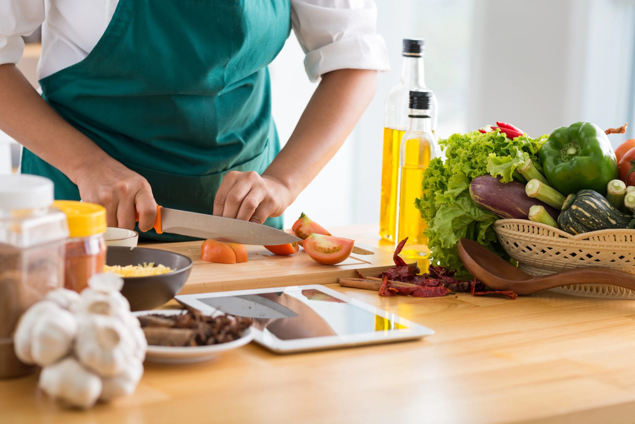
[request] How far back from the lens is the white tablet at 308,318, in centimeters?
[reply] 105.2 cm.
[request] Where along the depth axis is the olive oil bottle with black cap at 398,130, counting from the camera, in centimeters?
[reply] It's about 141.9 cm away.
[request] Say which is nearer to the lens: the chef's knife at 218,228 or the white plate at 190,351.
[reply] The white plate is closer.
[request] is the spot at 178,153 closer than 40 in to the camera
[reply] No
